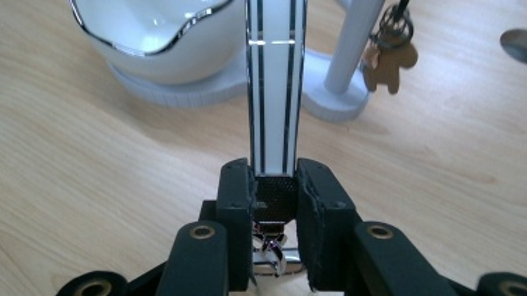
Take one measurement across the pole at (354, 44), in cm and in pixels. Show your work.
Physical span ≈ 1.8 cm
Edges: (339, 38), (363, 48)
Apparent span = √((363 - 339)² + (48 - 38)²) = 26 px
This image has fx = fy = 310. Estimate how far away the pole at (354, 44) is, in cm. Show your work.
Depth = focal length · physical span / apparent span = 310 · 1.8 / 26 = 21.5 cm
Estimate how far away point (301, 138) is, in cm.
24.5
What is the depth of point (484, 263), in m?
0.202
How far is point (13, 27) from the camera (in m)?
0.303
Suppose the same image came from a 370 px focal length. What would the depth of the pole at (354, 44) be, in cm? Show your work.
Depth = focal length · physical span / apparent span = 370 · 1.8 / 26 = 25.6 cm
